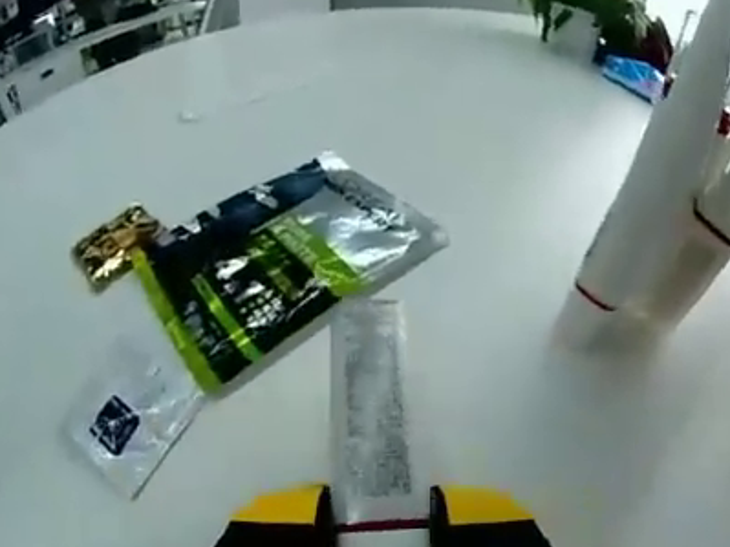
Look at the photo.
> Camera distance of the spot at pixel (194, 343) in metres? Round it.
0.17
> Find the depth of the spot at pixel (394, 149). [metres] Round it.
0.30
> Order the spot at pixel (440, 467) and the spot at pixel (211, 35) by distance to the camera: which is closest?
spot at pixel (440, 467)
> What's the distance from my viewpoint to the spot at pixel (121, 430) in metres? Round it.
0.14
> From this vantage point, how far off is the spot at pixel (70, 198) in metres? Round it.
0.27
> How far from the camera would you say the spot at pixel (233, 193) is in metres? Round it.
0.26
